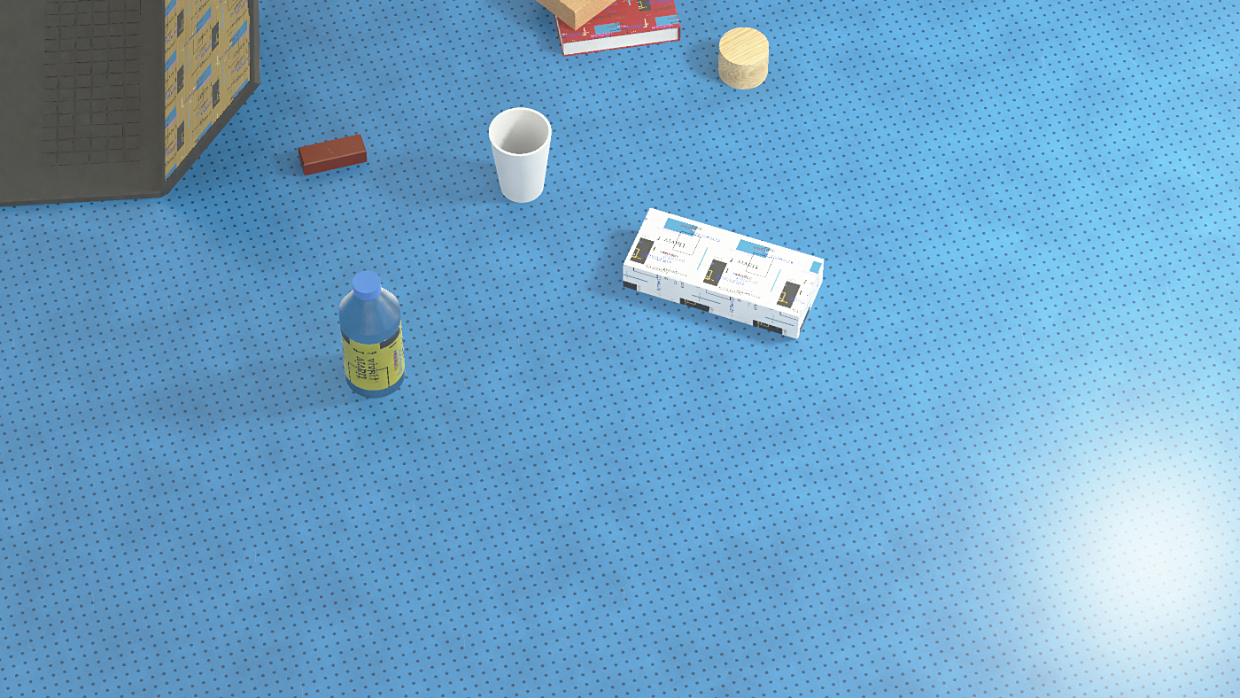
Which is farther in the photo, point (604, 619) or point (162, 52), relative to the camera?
point (162, 52)

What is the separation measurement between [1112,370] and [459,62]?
2.791ft

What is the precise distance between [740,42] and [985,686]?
870 millimetres

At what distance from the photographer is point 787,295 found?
4.030m

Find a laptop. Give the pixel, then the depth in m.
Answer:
[117,93], 4.237 m

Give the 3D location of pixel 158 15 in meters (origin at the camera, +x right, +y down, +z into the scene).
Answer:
(-0.542, -0.391, 4.308)

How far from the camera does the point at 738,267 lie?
4.052 meters

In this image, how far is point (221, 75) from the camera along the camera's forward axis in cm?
409.4

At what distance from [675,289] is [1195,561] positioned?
2.114 ft

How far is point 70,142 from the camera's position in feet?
13.763

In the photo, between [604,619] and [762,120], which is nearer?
[604,619]

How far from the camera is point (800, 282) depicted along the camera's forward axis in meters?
4.040

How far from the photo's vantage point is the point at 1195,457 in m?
3.955

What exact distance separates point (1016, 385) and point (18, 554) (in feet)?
3.582

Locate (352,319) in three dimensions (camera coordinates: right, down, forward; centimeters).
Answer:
(-28.5, -3.2, 390.5)

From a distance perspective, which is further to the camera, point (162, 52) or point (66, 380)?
point (162, 52)

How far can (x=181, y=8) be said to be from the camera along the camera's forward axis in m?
4.259

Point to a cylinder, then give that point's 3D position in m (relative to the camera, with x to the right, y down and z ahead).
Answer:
(743, 58), at (0.142, -0.335, 4.229)

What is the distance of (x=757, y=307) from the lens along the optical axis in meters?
4.028
